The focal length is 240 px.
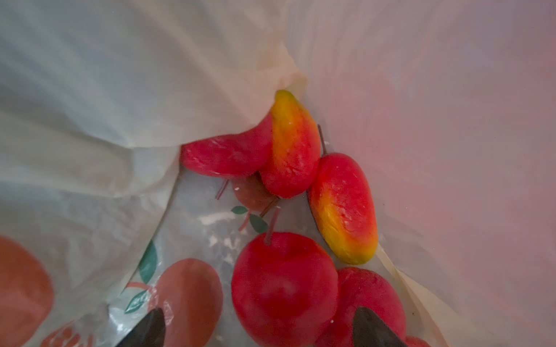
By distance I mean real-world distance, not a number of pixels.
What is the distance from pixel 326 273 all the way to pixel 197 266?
7.7 centimetres

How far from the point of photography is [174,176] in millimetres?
146

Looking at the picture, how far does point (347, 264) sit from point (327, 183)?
0.066 m

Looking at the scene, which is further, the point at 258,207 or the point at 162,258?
the point at 258,207

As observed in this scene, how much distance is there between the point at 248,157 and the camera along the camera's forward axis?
0.151 m

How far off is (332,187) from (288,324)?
0.313 feet

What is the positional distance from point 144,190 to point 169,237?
0.034 m

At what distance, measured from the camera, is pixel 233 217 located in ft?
0.548

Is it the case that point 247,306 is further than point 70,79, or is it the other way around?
point 247,306

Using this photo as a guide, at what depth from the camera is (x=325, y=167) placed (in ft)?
0.637

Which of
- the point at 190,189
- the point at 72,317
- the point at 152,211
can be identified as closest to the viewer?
the point at 72,317

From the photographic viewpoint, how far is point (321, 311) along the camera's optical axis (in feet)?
0.435

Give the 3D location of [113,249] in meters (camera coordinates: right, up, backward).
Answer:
(-0.080, -0.034, -0.112)

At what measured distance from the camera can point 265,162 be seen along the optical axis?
16.7 cm

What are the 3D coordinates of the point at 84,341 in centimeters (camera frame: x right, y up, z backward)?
(-9.4, -7.6, -10.9)

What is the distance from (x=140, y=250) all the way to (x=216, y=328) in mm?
63

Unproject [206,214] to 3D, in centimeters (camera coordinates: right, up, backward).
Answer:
(-4.8, -2.6, -15.7)

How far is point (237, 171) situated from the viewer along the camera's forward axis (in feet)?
0.500

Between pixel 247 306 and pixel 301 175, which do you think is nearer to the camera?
pixel 247 306

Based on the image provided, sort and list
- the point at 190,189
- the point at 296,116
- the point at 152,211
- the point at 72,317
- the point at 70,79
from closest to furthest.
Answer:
1. the point at 70,79
2. the point at 72,317
3. the point at 152,211
4. the point at 190,189
5. the point at 296,116

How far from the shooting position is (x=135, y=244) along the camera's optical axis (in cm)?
12.4

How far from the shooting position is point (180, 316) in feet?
0.438
